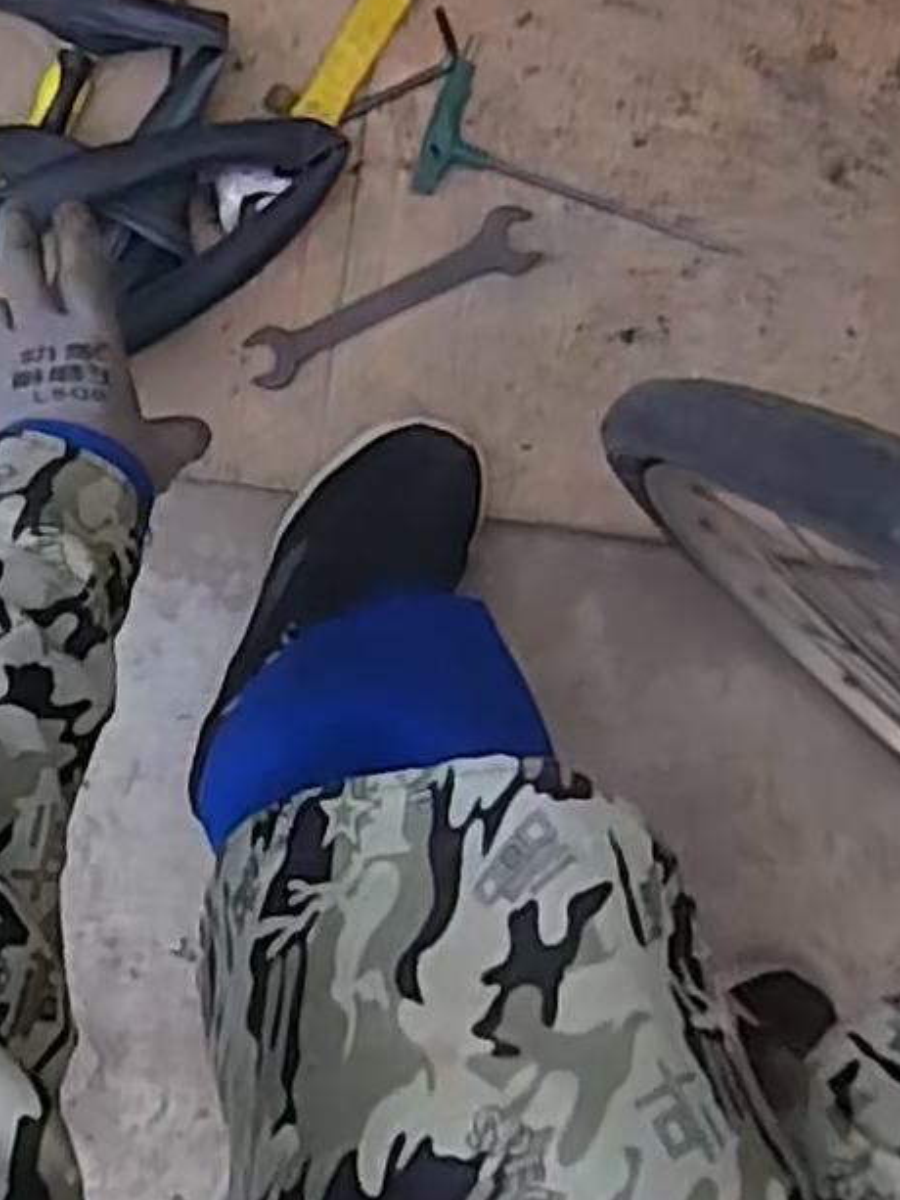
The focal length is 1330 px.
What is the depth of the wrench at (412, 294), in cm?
76.0
